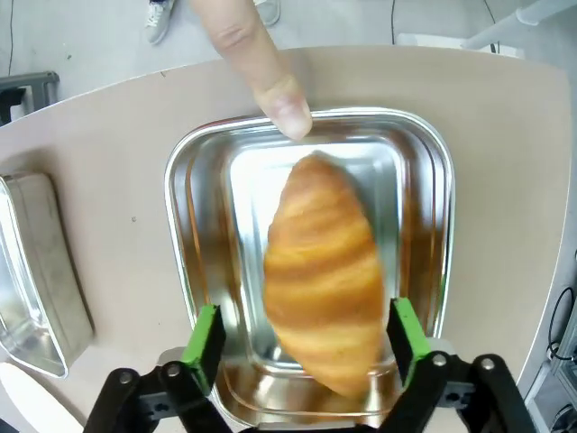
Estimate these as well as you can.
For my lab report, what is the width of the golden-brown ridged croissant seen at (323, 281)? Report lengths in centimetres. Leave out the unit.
5.8
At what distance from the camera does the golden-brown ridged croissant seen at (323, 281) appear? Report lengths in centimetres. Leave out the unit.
14.7
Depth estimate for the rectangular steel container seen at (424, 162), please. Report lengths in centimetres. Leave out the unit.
14.5
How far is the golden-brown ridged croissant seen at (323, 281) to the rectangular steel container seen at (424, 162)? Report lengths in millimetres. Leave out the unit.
74
